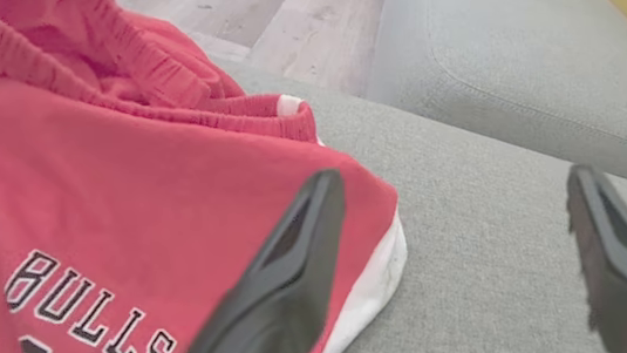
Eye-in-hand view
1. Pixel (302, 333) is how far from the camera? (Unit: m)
0.083 metres
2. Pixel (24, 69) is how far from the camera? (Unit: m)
0.230 metres
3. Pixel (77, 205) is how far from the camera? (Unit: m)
0.234 metres
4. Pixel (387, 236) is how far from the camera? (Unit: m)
0.286 metres
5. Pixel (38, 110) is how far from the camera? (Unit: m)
0.228 metres
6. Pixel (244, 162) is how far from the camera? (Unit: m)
0.243 metres
